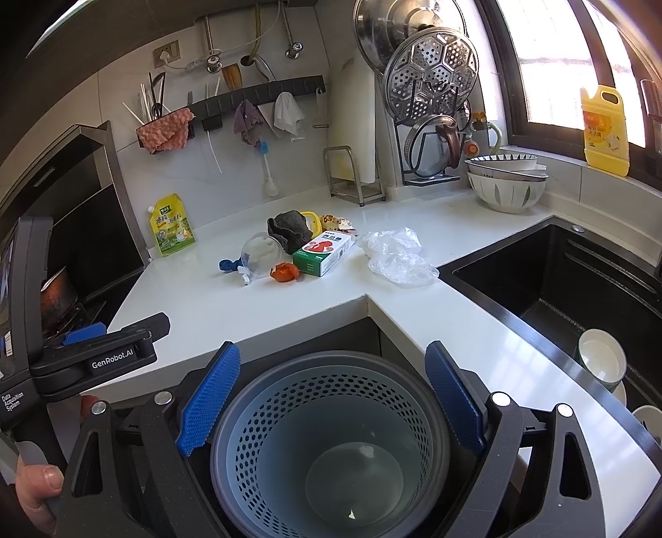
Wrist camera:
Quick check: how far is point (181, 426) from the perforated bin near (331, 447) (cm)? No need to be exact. 47
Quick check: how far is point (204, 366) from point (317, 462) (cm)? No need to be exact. 31
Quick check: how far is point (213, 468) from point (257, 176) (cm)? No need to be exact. 77
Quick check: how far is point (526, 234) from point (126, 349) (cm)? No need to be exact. 57
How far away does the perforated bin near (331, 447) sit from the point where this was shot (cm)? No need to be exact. 43
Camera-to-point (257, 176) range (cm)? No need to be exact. 74
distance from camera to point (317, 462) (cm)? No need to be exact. 41
